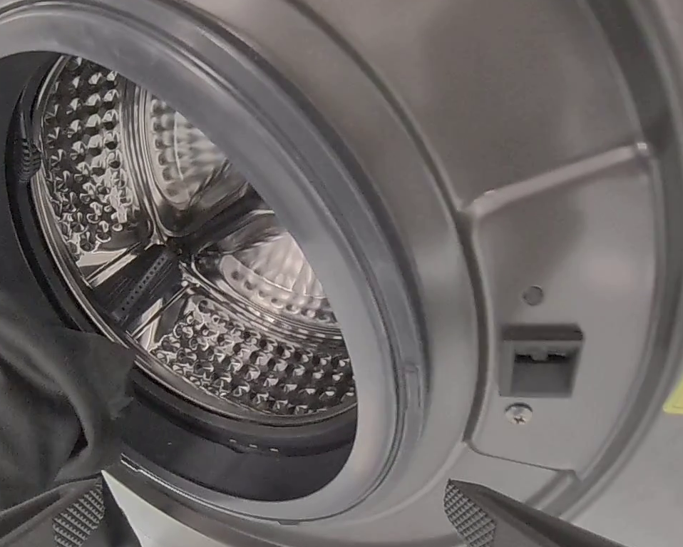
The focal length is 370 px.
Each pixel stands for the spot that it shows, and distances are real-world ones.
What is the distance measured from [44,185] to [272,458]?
11.35 inches

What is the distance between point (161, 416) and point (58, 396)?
166 millimetres

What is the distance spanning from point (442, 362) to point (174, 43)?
116 mm

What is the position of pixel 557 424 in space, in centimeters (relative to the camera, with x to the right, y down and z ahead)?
(7.0, 4.6, 10.6)

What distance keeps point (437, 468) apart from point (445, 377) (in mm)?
52

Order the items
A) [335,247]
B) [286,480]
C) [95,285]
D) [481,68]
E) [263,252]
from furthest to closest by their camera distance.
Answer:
[263,252] → [95,285] → [286,480] → [335,247] → [481,68]

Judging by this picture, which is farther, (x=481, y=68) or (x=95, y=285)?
(x=95, y=285)

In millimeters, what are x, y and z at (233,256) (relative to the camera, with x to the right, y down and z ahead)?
(-149, -25, 499)

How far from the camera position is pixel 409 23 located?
2.82 inches

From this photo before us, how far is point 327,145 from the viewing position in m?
0.087

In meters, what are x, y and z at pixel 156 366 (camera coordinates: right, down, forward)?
(-0.179, 0.091, 0.324)

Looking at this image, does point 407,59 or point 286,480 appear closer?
point 407,59

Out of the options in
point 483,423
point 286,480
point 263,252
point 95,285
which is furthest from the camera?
point 263,252

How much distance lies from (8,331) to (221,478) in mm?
185

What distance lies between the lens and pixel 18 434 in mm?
118

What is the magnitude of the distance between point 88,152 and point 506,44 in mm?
469

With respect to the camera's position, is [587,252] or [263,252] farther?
[263,252]

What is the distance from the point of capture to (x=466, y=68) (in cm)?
7.3

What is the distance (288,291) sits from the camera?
0.481 meters

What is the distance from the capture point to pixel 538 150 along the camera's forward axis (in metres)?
0.076

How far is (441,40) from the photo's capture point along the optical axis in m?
0.071

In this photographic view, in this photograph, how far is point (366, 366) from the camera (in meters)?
0.117

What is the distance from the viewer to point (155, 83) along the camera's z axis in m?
0.086
